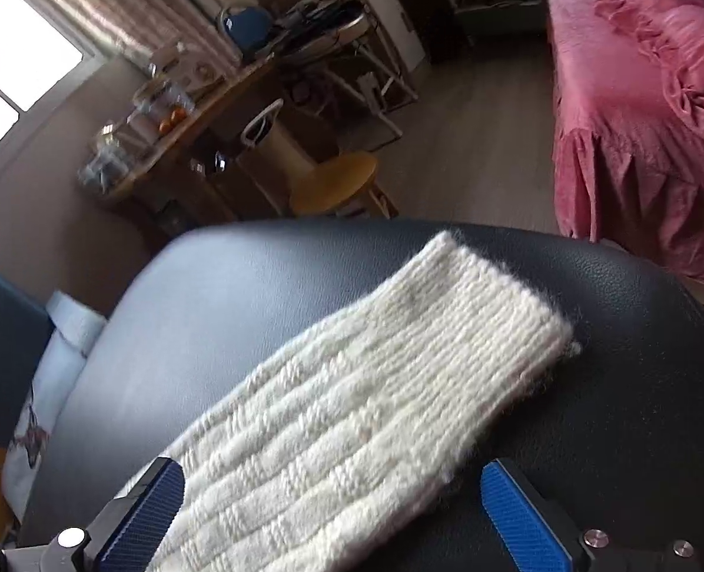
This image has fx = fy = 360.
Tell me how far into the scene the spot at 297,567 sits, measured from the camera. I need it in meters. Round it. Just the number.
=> 0.12
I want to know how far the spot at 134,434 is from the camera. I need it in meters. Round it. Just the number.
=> 0.21
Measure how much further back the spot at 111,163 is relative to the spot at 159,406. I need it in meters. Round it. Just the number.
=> 0.62
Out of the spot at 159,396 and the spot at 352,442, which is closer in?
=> spot at 352,442
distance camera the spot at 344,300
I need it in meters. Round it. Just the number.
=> 0.20
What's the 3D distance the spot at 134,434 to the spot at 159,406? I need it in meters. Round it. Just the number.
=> 0.03
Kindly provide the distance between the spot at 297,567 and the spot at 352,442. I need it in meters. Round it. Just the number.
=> 0.06
